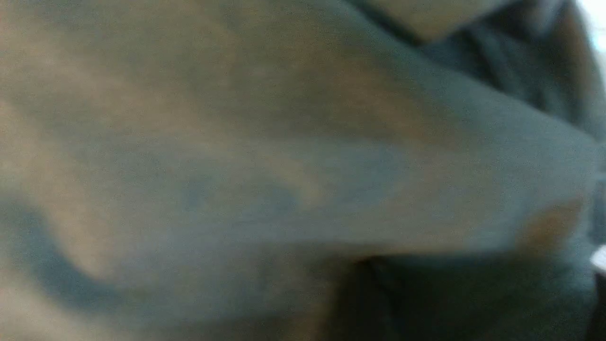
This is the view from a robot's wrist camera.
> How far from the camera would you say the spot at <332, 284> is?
10.2 cm
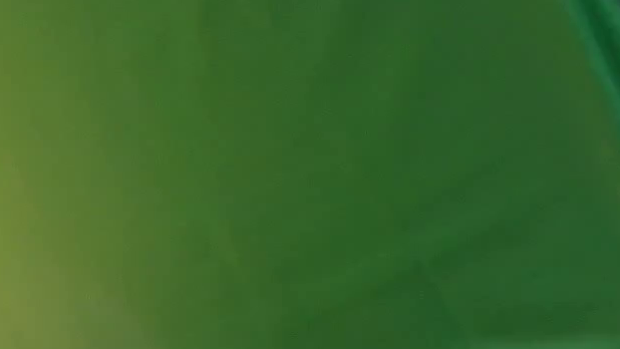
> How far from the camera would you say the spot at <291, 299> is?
68.9 cm
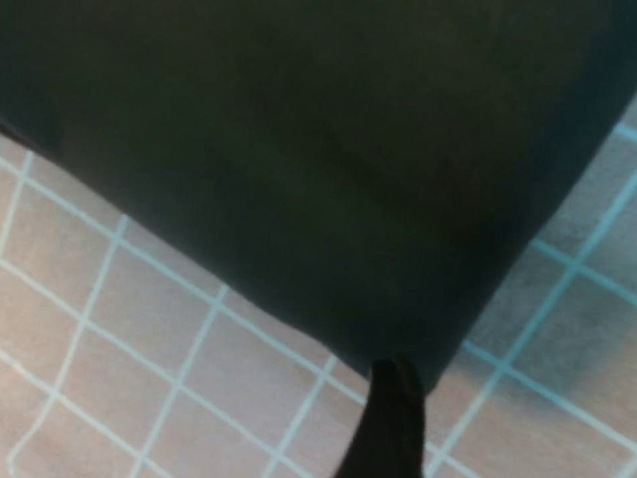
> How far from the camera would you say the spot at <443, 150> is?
17.3 cm
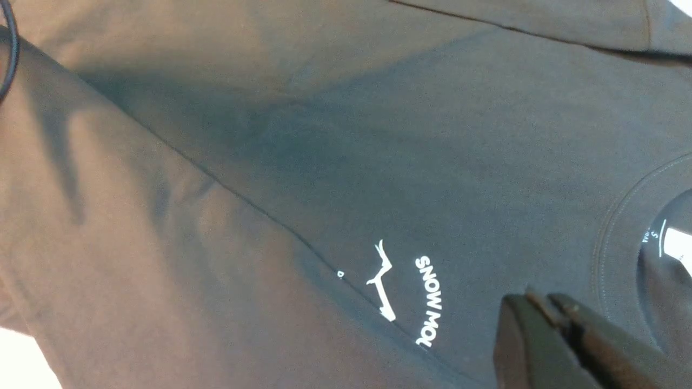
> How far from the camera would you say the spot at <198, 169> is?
38.1 cm
